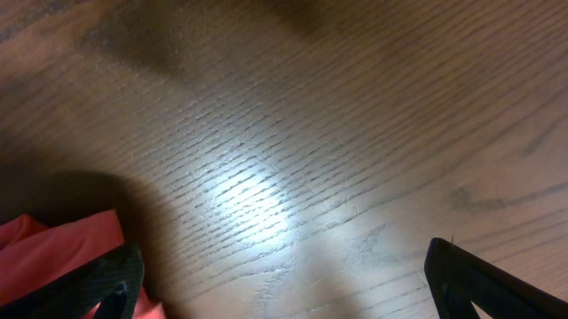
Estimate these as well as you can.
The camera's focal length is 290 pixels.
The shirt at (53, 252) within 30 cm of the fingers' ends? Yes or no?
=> yes
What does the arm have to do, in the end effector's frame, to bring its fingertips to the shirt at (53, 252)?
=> left 12.3 cm, down 3.9 cm and forward 4.6 cm
